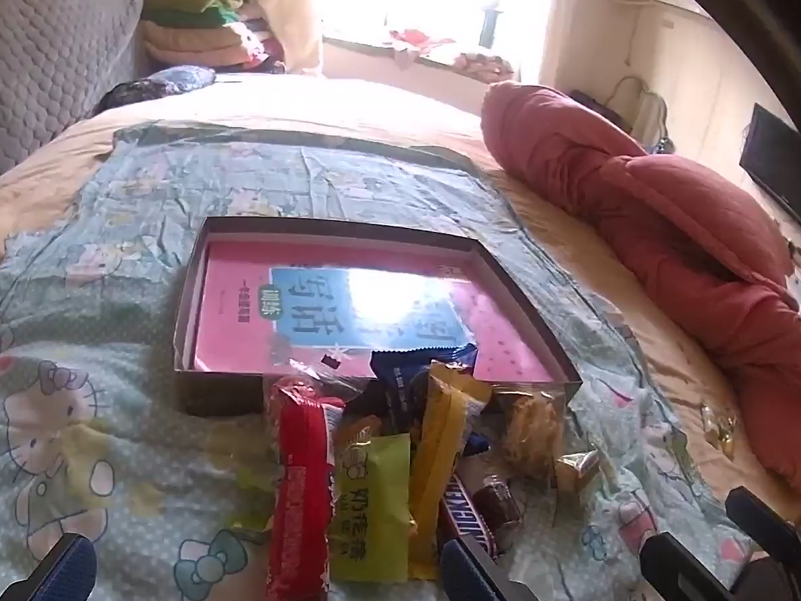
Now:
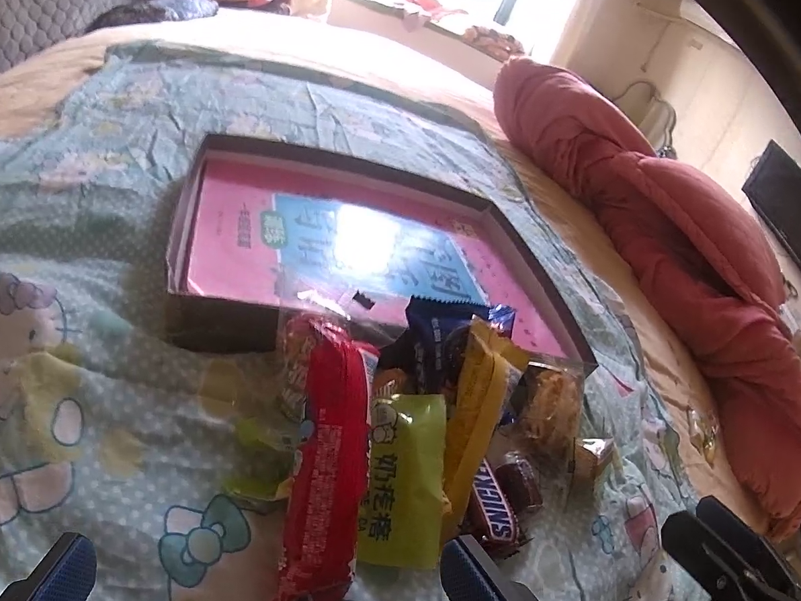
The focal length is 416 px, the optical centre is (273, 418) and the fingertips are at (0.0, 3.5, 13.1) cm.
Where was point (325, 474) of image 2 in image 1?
[295, 505]
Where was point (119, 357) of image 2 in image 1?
[141, 425]
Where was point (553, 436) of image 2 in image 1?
[532, 457]
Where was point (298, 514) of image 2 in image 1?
[278, 538]
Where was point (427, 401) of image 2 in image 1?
[392, 440]
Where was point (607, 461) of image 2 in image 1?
[591, 473]
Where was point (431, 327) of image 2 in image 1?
[394, 375]
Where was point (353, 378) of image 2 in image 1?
[314, 428]
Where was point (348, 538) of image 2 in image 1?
[317, 555]
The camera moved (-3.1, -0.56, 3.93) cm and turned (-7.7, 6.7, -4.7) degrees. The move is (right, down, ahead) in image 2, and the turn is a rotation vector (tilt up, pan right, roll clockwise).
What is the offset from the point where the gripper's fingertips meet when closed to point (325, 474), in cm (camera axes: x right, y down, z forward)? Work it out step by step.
In image 1: (295, 505)
Lens distortion: small
Corrected for the turn = (295, 505) rotated by (7.7, -6.7, 4.7) degrees = (242, 447)
Parallax in x = 242 - 325 = -83 px
Pixels from centre = 242 - 273 = -31 px
Depth = (focal length * move right - pixels from centre * move ahead) / parallax = (416 * (-3.1) - (-31) * 3.93) / (-83) = (-1289.6 - (-121.83)) / (-83) = -1167.77 / (-83) = 14.1 cm
Right of the camera = (x - centre x) * depth / focal length = (325 - 273) * 14.1 / 416 = 1.8 cm
Down from the camera = (y - centre y) * depth / focal length = (474 - 418) * 14.1 / 416 = 1.9 cm
Offset = (right, down, depth) - fingertips = (1.8, 1.9, 14.1) - (0.0, 3.5, 13.1) = (1.8, -1.6, 1.0) cm
Between the fingers? maybe
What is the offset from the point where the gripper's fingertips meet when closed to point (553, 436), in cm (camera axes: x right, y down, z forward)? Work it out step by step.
In image 1: (532, 457)
Lens distortion: too large to triangulate
Estimated depth ~ 20.5 cm
Right of the camera ~ 16.6 cm
Down from the camera ~ 1.1 cm
Offset = (right, down, depth) - fingertips = (16.6, 1.1, 20.5) - (0.0, 3.5, 13.1) = (16.6, -2.4, 7.4) cm
Between the fingers? no
